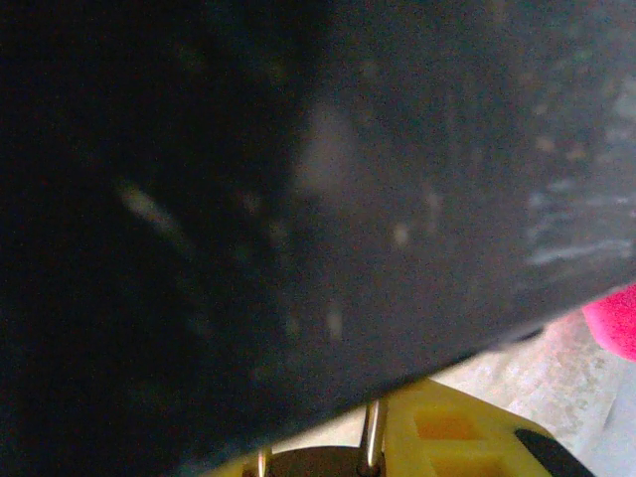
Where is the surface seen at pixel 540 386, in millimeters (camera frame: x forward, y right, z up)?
(282, 167, -105)

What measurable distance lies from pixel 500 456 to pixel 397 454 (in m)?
0.015

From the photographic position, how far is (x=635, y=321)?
0.244m

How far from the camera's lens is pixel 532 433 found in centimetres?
6.2

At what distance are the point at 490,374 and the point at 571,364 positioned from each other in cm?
14.1

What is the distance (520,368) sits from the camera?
251 mm

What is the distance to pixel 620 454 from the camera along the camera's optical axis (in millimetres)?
476

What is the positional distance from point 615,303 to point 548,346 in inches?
2.00

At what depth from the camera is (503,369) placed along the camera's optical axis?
236 mm

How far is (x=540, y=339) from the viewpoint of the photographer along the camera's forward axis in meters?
0.262

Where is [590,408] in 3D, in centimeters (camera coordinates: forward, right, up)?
(38.6, 27.9, -16.7)

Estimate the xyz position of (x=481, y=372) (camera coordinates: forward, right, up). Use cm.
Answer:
(21.9, 9.6, -7.4)

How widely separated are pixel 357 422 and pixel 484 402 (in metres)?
0.101

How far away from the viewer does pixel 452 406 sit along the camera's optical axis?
7.1 centimetres

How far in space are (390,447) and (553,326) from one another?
260mm

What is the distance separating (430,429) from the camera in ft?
0.235

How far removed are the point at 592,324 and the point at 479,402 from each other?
0.862 feet

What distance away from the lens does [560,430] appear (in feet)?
1.118
